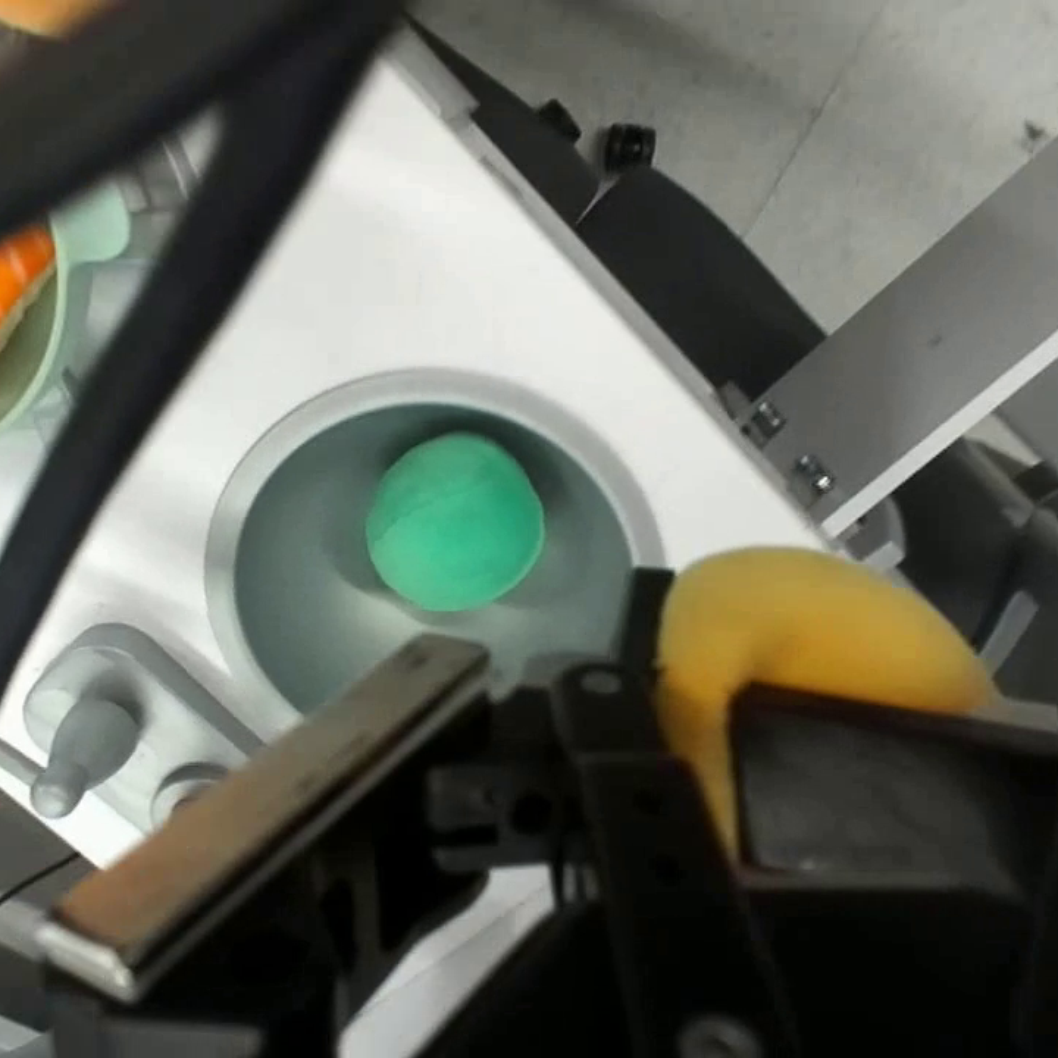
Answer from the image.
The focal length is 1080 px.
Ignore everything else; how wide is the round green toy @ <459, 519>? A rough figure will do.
Something like 65 millimeters.
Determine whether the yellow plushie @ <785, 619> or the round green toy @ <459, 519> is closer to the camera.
The yellow plushie, by the look of it.
